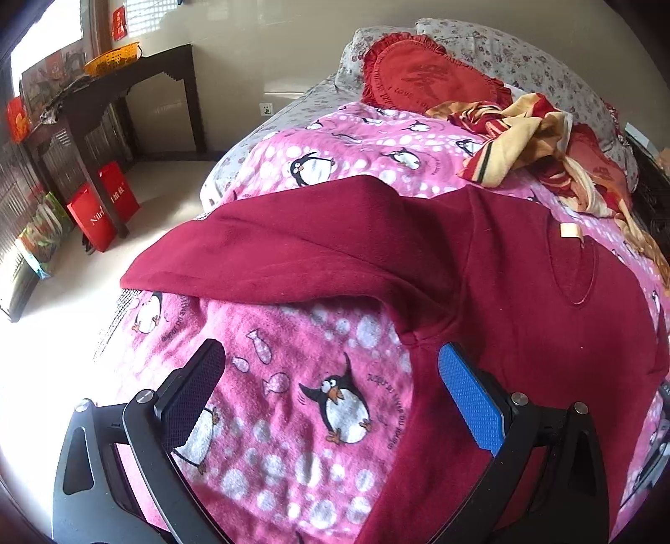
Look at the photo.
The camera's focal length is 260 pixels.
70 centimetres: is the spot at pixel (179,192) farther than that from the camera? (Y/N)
Y.

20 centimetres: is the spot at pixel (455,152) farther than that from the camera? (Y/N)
Y.

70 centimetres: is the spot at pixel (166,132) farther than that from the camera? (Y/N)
Y.

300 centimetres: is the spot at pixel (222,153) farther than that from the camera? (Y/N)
N.

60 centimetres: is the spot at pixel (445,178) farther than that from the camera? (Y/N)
N.

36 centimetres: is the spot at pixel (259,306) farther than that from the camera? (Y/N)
N.

